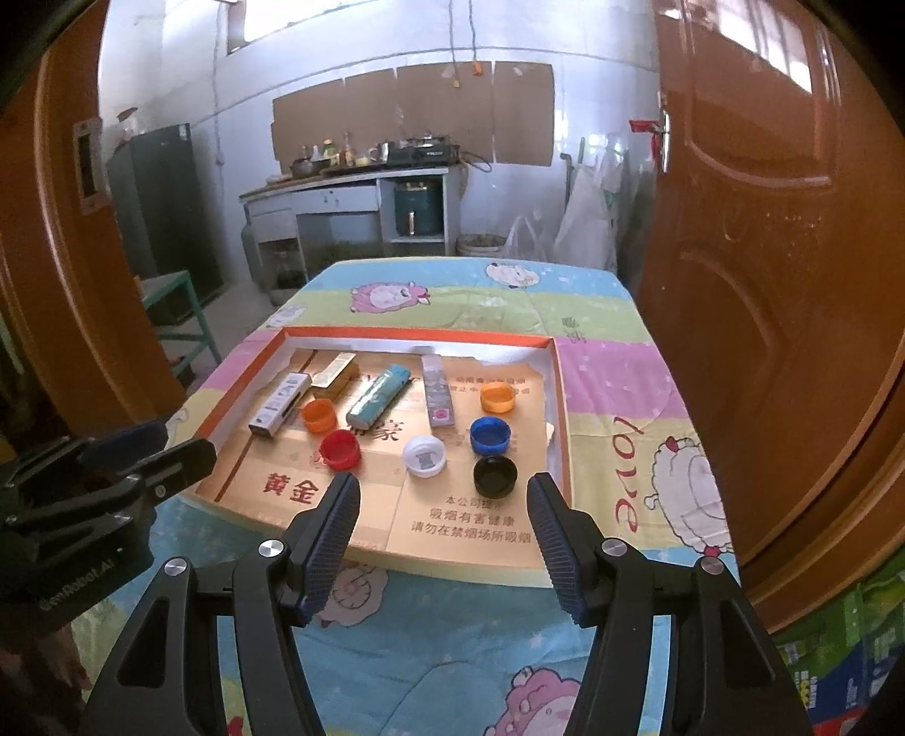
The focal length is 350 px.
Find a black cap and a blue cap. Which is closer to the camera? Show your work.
Black cap: at (495, 471), depth ≈ 23.9 cm
Blue cap: at (491, 433), depth ≈ 26.7 cm
Compare the depths: 23.9 < 26.7
Answer: black cap
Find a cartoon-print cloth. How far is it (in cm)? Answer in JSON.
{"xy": [400, 653], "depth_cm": 15.3}
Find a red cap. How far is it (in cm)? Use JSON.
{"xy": [340, 450], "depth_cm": 25.6}
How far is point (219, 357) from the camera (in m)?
1.488
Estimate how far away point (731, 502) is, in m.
0.448
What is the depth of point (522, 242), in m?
1.212
